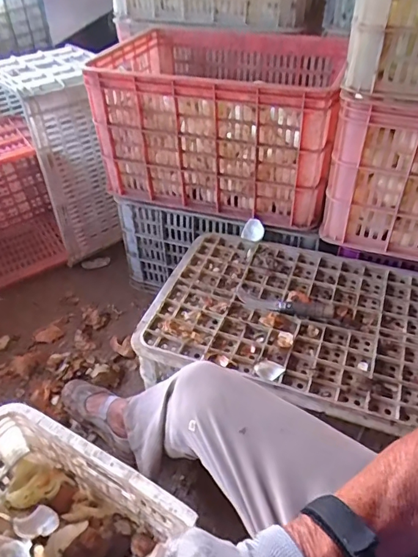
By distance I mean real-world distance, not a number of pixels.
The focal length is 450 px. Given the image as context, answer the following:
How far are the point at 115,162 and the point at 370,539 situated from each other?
898 mm

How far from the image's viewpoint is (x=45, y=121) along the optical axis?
1083mm

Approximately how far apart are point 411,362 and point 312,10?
2.743ft

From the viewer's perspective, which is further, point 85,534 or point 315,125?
point 315,125

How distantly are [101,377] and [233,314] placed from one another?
15.14 inches

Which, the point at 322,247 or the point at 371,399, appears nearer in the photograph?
the point at 371,399

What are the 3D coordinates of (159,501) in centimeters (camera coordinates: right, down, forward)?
(-6.1, 27.2, 54.6)

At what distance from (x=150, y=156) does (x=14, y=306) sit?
58.5 cm

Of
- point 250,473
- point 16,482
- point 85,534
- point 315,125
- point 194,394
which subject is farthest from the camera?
point 315,125

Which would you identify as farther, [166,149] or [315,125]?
[166,149]

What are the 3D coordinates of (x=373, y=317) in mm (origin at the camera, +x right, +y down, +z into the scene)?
(287, 68, 777)

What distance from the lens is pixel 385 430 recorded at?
0.62 metres

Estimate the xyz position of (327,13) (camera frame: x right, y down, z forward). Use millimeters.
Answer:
(272, -609, 1026)

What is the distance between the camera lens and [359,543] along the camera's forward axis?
291 mm

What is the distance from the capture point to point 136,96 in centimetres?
88.5

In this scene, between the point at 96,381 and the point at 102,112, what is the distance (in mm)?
585

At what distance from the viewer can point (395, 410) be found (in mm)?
642

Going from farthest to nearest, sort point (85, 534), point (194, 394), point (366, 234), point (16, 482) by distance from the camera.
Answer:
point (366, 234), point (16, 482), point (85, 534), point (194, 394)

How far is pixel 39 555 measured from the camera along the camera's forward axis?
1.831 ft

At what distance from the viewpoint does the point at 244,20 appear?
1083 mm

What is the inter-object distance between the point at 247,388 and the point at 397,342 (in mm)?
334

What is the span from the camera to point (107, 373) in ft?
3.34

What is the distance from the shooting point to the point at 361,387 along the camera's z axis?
0.67 metres
